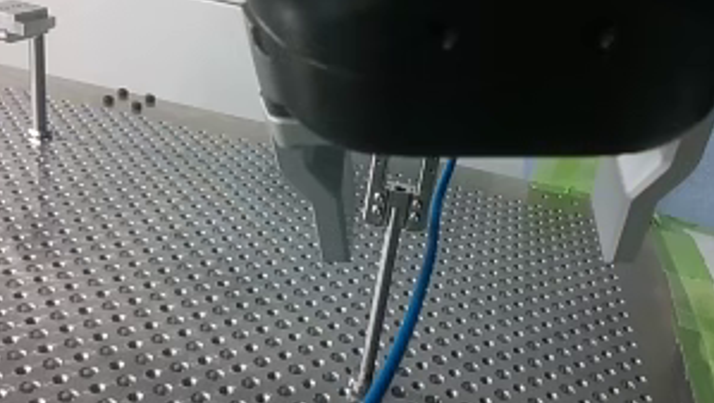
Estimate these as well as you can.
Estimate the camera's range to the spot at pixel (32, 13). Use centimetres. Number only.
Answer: 60.1
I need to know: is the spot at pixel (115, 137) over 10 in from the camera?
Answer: Yep
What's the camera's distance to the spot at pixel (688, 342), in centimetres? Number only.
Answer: 50.7
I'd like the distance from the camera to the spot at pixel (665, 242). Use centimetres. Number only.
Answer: 66.9
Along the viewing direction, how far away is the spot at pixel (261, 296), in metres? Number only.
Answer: 0.484
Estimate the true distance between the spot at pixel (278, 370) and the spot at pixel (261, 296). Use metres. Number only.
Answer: 0.079
